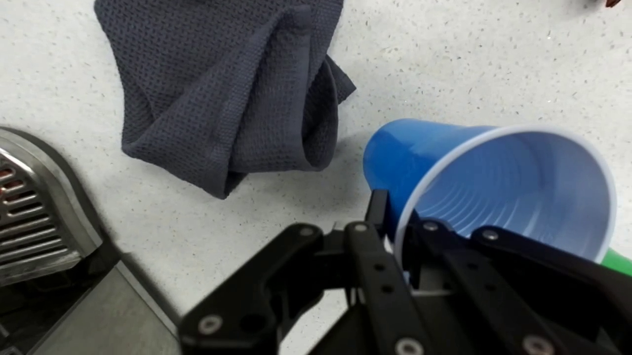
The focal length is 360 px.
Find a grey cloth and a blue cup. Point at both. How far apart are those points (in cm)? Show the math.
Grey cloth: at (235, 85), depth: about 24.9 cm
Blue cup: at (516, 178), depth: about 19.1 cm
Offset in the image plane: about 17.3 cm
Depth offset = 24.9 - 19.1 = 5.8 cm
Total distance = sqrt(offset in the image plane^2 + depth offset^2) = sqrt(17.3^2 + 5.8^2) = 18.2 cm
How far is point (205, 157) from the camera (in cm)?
25.6
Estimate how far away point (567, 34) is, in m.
0.265
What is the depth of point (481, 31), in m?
0.266
